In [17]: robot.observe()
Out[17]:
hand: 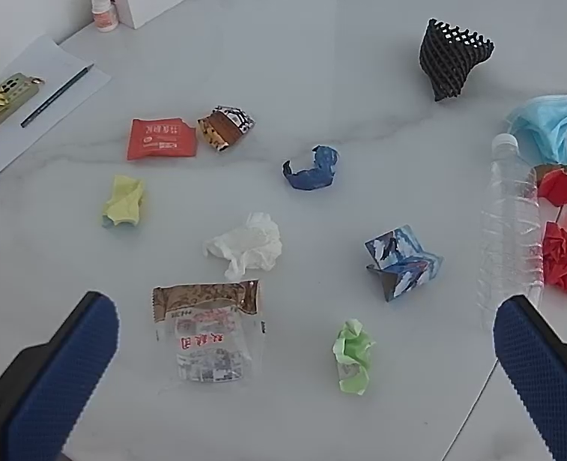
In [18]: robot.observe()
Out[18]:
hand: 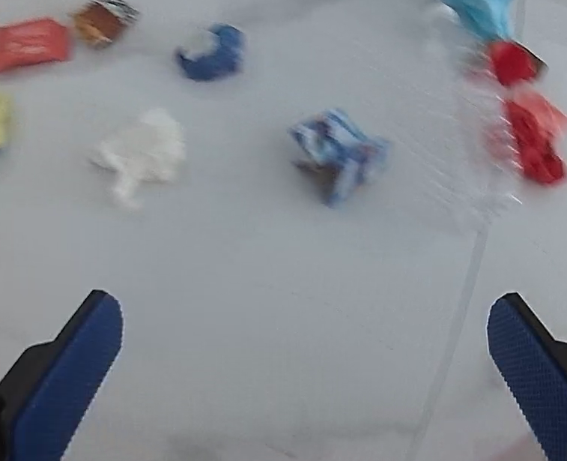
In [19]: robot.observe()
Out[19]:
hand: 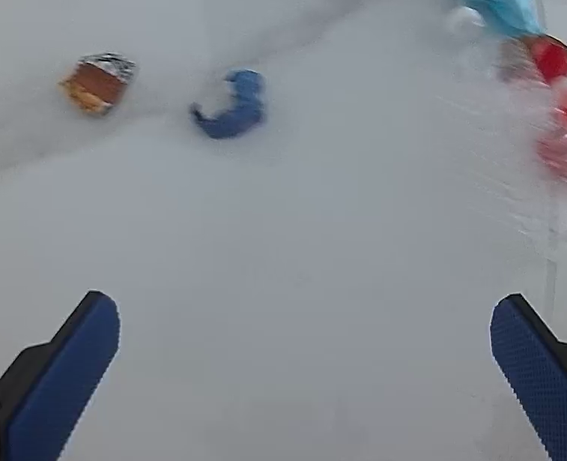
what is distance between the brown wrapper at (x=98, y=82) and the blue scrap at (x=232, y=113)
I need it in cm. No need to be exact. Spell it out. twelve centimetres
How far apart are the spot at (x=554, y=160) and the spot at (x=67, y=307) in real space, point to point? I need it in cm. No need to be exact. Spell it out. thirty-eight centimetres
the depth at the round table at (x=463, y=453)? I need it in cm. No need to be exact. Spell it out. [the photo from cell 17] thirty-four centimetres
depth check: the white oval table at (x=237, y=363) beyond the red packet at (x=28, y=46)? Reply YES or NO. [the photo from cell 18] NO
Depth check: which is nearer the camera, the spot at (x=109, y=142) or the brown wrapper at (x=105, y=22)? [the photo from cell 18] the spot at (x=109, y=142)
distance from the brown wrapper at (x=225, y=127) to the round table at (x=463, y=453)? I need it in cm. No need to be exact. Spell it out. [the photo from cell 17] forty-three centimetres
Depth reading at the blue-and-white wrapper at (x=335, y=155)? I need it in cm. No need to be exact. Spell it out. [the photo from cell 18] thirty-two centimetres
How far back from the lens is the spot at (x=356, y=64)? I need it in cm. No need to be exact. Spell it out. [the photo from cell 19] thirty-eight centimetres
